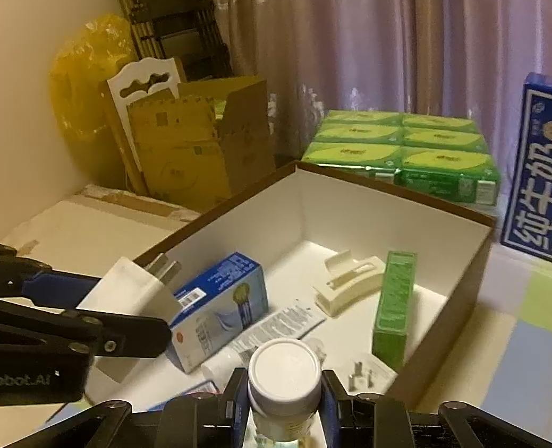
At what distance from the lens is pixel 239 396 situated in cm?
10.5

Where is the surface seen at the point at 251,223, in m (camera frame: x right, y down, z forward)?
(-0.027, 0.000, 0.435)

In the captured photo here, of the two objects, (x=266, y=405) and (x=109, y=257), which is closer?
(x=266, y=405)

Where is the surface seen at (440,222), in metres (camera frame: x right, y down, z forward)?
(0.164, -0.005, 0.376)

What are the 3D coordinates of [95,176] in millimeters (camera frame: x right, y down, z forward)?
(-742, -215, 1519)

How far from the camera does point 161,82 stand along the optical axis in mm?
1396

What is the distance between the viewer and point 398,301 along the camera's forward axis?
338mm

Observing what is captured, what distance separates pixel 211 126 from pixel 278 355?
102.9cm

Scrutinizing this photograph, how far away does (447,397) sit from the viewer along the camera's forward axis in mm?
308

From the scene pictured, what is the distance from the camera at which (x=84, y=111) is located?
4.220 feet

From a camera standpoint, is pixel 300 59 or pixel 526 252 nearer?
pixel 526 252

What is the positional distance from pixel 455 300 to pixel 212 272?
23.0 cm

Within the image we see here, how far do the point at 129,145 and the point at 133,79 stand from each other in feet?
0.813

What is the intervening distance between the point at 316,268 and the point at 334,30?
1.296 meters

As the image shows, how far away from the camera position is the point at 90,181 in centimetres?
153.9

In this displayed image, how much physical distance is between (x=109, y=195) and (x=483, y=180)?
52.55 inches

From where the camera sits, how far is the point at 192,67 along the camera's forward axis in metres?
1.739

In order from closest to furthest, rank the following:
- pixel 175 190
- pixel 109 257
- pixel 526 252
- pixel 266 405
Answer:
pixel 266 405 → pixel 526 252 → pixel 109 257 → pixel 175 190

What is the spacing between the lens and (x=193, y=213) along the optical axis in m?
1.195

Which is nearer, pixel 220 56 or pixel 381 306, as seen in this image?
pixel 381 306

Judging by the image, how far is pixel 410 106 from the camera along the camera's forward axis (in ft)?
4.571

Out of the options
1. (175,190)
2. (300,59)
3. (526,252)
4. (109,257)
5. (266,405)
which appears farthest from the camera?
(300,59)

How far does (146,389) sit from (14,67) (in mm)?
1383
